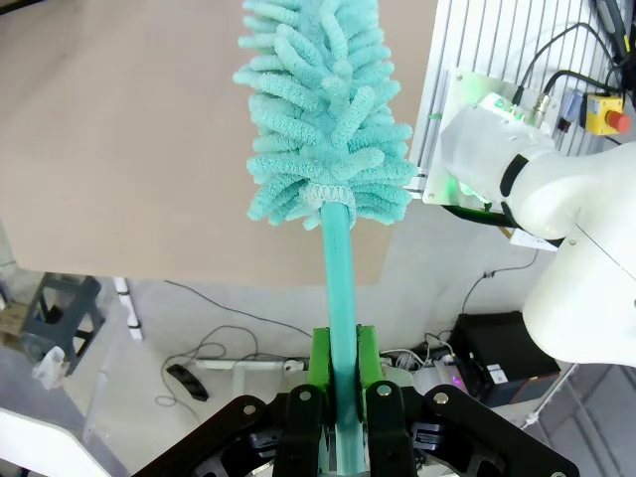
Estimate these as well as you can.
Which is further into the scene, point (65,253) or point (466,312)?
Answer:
Point (466,312)
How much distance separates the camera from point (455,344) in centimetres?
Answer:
187cm
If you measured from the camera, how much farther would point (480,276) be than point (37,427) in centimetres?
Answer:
95cm
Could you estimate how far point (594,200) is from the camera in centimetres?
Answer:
29cm
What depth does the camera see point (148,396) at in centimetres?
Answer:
205cm
